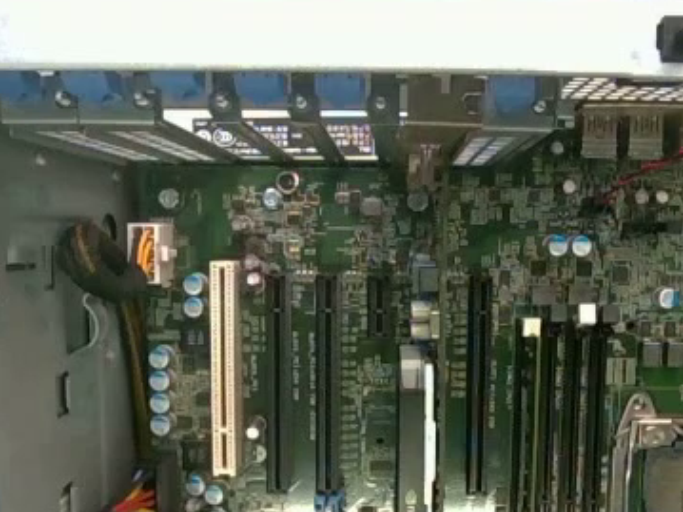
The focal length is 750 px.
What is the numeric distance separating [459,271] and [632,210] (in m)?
0.074

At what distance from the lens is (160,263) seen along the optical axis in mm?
293

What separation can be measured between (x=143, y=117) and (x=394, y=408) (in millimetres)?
160

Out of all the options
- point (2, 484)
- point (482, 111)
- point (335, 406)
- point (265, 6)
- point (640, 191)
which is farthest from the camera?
point (335, 406)

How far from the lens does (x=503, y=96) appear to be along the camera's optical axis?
18.4cm

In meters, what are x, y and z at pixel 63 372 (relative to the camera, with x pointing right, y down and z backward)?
(-0.093, 0.039, -0.257)

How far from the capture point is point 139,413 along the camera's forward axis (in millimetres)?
312

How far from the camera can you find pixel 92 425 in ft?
0.909

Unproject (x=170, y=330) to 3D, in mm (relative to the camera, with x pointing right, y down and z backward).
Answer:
(-69, 31, -310)

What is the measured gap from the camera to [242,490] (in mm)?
308

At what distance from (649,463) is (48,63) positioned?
262 millimetres

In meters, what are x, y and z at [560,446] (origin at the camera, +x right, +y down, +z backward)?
(0.091, 0.079, -0.299)

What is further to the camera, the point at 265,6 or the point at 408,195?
the point at 408,195

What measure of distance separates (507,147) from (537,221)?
78mm

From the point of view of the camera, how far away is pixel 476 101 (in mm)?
189

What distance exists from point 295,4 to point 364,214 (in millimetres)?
154

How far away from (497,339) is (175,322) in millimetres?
131

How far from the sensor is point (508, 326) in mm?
301

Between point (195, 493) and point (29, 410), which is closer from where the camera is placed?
point (29, 410)

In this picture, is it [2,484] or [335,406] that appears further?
[335,406]

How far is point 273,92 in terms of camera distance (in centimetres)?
18.9

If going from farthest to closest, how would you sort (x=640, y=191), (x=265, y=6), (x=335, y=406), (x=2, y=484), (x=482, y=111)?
(x=335, y=406), (x=640, y=191), (x=2, y=484), (x=482, y=111), (x=265, y=6)

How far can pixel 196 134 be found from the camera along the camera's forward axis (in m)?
0.227
